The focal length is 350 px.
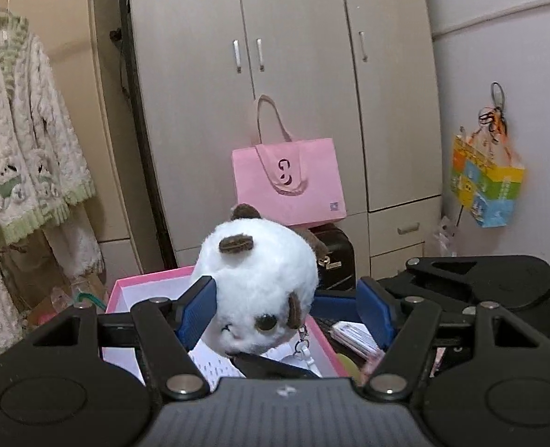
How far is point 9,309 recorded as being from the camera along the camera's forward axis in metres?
0.718

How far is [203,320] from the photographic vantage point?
129 mm

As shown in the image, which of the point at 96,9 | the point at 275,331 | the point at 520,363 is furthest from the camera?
the point at 96,9

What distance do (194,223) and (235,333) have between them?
39.91 inches

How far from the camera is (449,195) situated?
1255mm

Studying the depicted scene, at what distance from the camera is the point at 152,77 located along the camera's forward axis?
3.144 ft

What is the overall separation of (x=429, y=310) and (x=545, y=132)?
926mm

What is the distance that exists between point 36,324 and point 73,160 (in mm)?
555

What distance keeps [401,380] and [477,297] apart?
0.092 metres

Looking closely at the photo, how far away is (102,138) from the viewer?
3.547 ft

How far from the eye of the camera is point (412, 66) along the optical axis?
1097 millimetres

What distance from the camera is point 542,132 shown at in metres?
0.694

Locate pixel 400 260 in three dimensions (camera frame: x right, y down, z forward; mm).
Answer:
(509, 156, 1354)

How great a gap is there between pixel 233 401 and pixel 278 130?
108.1 cm

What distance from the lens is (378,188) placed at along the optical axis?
1225mm

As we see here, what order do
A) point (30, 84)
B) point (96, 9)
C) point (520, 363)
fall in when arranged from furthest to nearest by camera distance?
1. point (96, 9)
2. point (30, 84)
3. point (520, 363)

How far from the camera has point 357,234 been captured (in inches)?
49.99

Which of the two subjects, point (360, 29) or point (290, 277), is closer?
point (290, 277)

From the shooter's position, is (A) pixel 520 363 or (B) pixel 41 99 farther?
(B) pixel 41 99

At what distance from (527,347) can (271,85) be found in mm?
1079

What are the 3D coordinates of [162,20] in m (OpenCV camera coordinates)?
(-0.353, -0.622, 0.903)

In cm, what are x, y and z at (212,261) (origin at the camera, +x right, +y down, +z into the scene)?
(-2.9, 1.8, 16.1)

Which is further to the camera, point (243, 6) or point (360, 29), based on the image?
point (360, 29)
